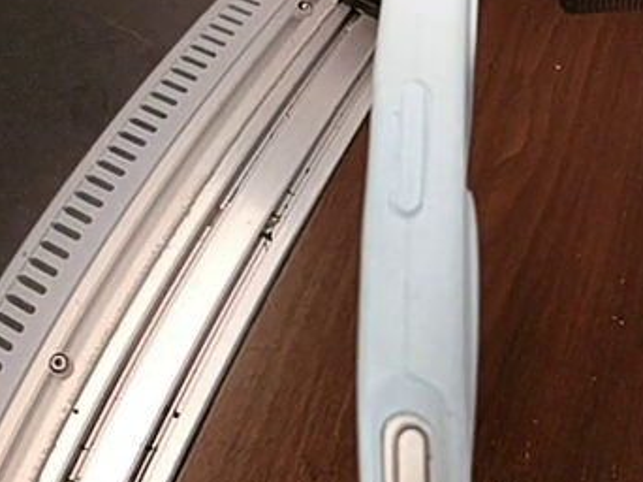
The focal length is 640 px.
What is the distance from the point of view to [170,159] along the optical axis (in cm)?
35.2

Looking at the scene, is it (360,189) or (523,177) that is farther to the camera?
(523,177)

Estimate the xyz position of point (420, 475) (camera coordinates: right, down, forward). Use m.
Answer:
(0.010, 0.023, 0.061)

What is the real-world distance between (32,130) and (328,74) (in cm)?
18.3

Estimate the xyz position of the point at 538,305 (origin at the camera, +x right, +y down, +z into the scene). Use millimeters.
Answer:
(125, 37, 351)

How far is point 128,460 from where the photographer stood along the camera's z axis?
27.9 centimetres

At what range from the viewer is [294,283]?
33.3 centimetres

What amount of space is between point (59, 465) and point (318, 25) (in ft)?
1.012

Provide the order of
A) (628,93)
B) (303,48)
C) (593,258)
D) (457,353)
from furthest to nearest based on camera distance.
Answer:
1. (628,93)
2. (303,48)
3. (593,258)
4. (457,353)

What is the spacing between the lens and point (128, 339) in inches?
11.98

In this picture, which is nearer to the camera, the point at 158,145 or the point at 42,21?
the point at 158,145

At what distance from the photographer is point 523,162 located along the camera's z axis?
396 mm

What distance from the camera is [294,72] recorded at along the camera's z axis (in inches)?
15.49

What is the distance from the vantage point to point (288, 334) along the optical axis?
32.0 cm

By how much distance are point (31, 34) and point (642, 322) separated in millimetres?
430

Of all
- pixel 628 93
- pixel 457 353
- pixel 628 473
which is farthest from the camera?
pixel 628 93

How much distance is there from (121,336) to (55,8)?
231 mm

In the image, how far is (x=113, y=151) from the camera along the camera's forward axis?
0.348 m

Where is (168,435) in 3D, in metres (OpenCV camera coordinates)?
(-0.074, 0.090, 0.288)

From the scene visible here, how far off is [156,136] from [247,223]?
0.249 ft

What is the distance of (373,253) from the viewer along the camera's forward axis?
0.069 meters
